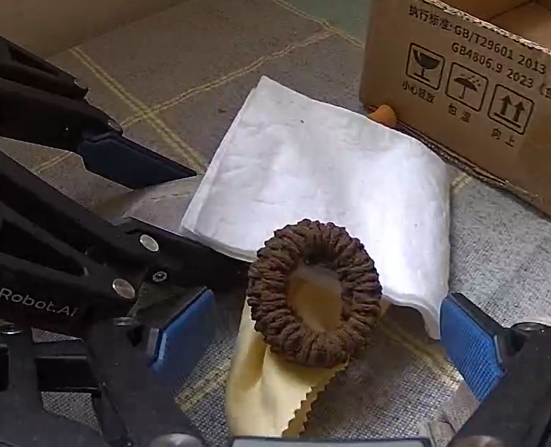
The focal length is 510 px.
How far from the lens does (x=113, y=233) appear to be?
0.147m

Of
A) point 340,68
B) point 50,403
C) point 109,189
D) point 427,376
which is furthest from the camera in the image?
point 340,68

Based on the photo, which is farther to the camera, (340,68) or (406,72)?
(340,68)

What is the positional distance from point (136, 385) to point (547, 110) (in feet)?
0.649

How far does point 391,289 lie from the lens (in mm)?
170

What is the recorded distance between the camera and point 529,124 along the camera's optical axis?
0.207 meters

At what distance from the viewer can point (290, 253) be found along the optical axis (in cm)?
13.8

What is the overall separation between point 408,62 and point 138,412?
0.218 m

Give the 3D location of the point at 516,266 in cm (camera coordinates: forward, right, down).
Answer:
(20.8, 10.5, 2.0)

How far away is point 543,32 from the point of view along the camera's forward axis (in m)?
0.341

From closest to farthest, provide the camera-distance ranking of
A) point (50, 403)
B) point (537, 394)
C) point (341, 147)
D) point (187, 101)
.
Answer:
point (537, 394)
point (50, 403)
point (341, 147)
point (187, 101)

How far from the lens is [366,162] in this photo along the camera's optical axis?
0.211 metres

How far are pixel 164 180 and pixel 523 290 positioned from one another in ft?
0.522

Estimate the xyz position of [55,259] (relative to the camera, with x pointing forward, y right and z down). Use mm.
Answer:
(123, -56, 10)

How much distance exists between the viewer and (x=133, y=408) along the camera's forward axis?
69 millimetres

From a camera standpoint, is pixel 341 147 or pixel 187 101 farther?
pixel 187 101

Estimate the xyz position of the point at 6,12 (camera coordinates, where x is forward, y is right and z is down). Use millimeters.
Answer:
(298, -189, -139)

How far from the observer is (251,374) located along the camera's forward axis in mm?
141

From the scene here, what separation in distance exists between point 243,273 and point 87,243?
0.206 feet

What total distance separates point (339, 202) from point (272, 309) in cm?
7.2

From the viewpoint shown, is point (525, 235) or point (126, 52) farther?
point (126, 52)

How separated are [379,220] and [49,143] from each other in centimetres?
13.1

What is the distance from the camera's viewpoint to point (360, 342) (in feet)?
0.443
